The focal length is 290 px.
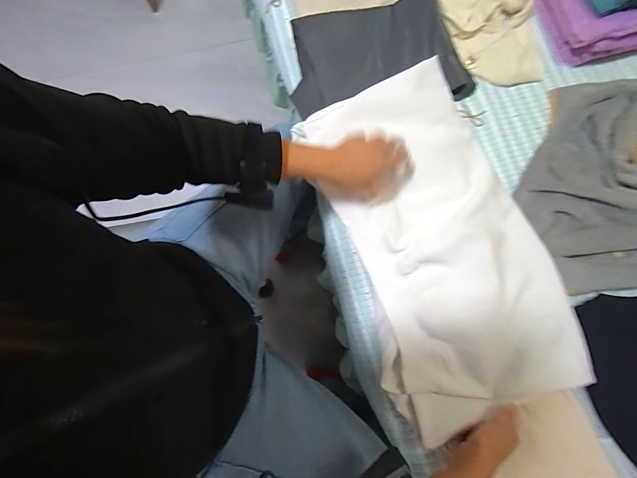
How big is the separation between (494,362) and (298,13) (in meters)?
0.756

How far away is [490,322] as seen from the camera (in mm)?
469

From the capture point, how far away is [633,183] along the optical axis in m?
0.539

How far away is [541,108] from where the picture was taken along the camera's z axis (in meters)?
0.617

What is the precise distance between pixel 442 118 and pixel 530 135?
214 millimetres

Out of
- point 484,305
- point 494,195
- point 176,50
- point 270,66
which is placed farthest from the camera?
point 176,50

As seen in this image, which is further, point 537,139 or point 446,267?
point 537,139

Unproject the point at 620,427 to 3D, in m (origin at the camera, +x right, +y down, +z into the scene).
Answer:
(0.496, 0.309, 0.472)

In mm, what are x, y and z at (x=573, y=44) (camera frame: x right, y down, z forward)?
(550, -419, 601)

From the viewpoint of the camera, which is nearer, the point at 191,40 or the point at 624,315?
the point at 624,315

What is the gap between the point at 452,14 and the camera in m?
0.619

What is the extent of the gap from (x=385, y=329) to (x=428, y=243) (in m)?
0.164

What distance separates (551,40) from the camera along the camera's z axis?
2.102 feet

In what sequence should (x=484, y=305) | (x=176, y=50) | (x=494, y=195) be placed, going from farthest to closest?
(x=176, y=50), (x=494, y=195), (x=484, y=305)

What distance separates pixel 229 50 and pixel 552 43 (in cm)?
112.8

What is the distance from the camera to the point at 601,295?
0.538 m

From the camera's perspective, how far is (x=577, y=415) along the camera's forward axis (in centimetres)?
45.7

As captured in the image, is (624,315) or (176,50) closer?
(624,315)

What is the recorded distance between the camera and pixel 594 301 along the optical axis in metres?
0.536

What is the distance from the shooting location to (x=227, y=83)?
4.011 ft

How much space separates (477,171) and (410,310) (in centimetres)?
28.7

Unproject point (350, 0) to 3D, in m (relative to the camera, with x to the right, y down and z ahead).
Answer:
(0.070, -0.514, 0.612)

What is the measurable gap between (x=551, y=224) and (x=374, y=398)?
463 mm
